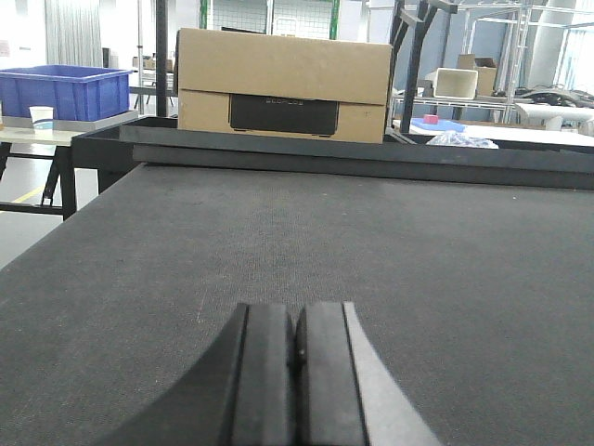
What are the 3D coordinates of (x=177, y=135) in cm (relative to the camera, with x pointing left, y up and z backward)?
(22.5, 14.2, -96.2)

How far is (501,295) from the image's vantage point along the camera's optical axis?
51.6 centimetres

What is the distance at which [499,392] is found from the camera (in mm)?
355

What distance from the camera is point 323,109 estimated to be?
99.4 centimetres

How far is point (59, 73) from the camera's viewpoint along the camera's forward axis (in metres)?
1.762

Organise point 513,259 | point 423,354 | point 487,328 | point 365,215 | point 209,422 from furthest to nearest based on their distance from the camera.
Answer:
point 365,215
point 513,259
point 487,328
point 423,354
point 209,422

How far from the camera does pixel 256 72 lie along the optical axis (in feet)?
3.181

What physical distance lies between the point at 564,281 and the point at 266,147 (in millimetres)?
602

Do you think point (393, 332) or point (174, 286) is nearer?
point (393, 332)

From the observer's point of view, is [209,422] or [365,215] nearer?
[209,422]

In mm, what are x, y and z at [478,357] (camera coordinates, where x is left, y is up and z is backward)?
(-165, -132, -397)

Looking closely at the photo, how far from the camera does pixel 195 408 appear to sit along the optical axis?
3.01 inches

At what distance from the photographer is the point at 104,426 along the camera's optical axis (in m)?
0.300

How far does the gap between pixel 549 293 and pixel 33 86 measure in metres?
1.517

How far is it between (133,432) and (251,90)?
947mm

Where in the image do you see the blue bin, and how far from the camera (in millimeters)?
(65, 93), 1474 millimeters

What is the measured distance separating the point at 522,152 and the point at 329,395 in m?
1.061

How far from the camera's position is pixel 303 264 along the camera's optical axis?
55.3 cm
